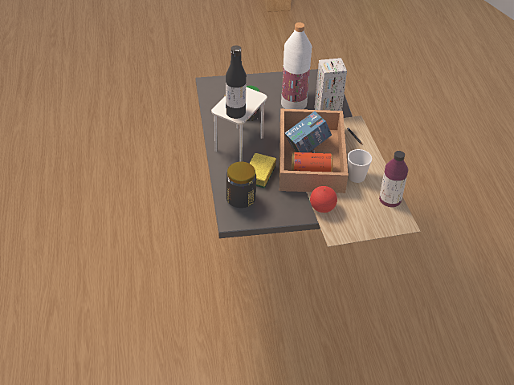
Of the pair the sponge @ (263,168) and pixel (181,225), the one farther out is pixel (181,225).
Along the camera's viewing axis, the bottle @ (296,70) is 8.2 feet out.
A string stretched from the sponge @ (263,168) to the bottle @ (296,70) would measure 1.2 feet.
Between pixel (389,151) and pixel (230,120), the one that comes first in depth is pixel (230,120).
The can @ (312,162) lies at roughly 7.7 feet from the camera.
